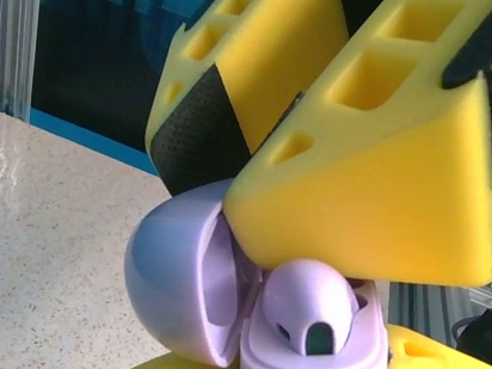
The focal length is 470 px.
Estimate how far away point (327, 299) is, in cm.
6.0
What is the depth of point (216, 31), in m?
0.100
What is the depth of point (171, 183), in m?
0.091
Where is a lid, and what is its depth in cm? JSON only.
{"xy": [192, 281], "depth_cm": 6.0}
